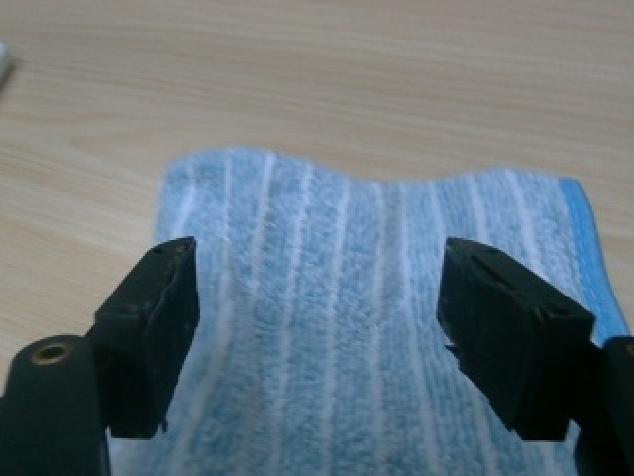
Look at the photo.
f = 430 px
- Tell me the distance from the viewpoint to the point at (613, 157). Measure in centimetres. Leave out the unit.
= 19.8
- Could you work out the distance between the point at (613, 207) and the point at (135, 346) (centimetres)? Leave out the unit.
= 19.0
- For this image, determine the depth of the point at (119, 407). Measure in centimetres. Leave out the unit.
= 6.8
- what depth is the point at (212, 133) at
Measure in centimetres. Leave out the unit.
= 21.6
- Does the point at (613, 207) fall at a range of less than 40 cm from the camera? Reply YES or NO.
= YES
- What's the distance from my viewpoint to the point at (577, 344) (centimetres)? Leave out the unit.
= 7.0
